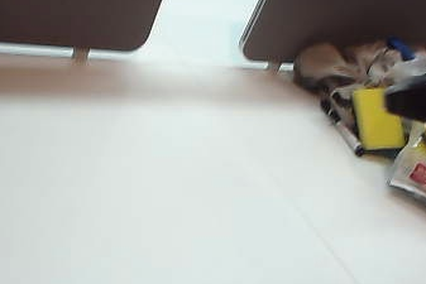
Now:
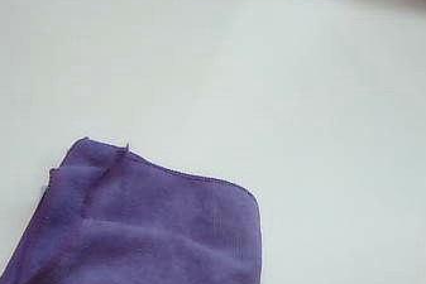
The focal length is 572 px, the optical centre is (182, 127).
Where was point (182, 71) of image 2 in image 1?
[59, 201]
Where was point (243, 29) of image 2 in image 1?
[117, 148]
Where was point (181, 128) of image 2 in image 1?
[57, 259]
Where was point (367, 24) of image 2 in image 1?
[231, 125]
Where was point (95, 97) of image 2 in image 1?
out of view
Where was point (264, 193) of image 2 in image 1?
out of view
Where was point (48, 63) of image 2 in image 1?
out of view
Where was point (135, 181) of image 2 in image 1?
out of view
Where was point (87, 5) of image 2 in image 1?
out of view
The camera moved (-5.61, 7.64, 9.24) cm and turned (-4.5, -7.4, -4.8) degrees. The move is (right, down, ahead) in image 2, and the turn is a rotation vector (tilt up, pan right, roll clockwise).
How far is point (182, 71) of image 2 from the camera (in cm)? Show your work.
In image 1: (59, 201)
Lens distortion: small
Corrected for the turn = (59, 201) rotated by (4.5, 7.4, 4.8) degrees = (131, 147)
Parallax in y = 147 − 71 = 76 px
Pixels from centre = 147 − 127 = 20 px
Depth = (focal length × move down − pixels from centre × move ahead) ÷ parallax = (572 × 7.64 − 20 × 9.24) ÷ 76 = (4370.08 − 184.8) ÷ 76 = 4185.28 ÷ 76 = 55.1 cm
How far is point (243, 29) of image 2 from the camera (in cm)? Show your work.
In image 1: (117, 148)
Lens distortion: small
Corrected for the turn = (117, 148) rotated by (4.5, 7.4, 4.8) degrees = (191, 101)
Parallax in y = 101 − 29 = 72 px
Pixels from centre = 101 − 127 = -26 px
Depth = (focal length × move down − pixels from centre × move ahead) ÷ parallax = (572 × 7.64 − (-26) × 9.24) ÷ 72 = (4370.08 − (-240.24)) ÷ 72 = 4610.32 ÷ 72 = 64.0 cm
